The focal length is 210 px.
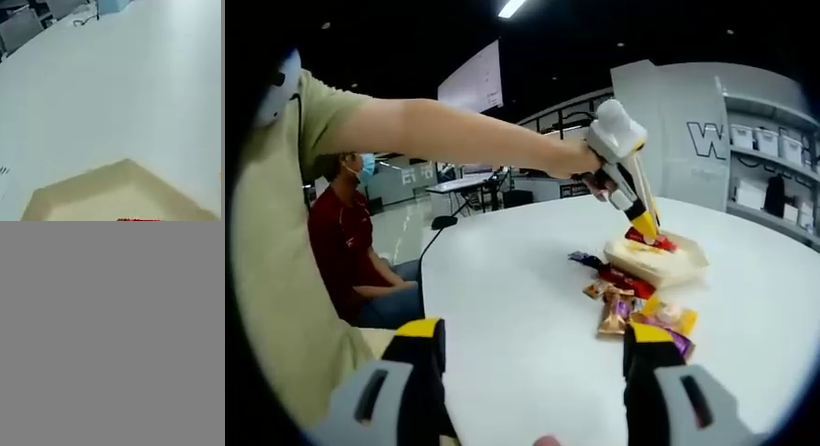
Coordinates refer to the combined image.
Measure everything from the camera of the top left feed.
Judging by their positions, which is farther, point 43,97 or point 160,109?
point 43,97

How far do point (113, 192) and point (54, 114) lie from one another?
218 mm

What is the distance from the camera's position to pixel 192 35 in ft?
1.72

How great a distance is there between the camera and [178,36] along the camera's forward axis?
533 mm

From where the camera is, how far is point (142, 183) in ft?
0.65

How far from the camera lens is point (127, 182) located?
20.7cm

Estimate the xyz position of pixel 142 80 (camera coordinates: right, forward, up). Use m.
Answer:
(0.058, 0.388, 0.057)

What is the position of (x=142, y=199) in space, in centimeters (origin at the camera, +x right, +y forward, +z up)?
(3.1, 19.4, -8.8)

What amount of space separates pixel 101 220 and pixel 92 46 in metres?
0.54

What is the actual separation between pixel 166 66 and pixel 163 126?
176 mm

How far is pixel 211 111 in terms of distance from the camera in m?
0.28

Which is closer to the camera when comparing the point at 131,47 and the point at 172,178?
the point at 172,178

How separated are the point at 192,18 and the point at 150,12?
0.749 ft

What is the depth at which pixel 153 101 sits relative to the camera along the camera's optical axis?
330mm

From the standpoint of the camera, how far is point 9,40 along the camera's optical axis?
1.97 meters

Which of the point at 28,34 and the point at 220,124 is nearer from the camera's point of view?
the point at 220,124

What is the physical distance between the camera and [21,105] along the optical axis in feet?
1.52
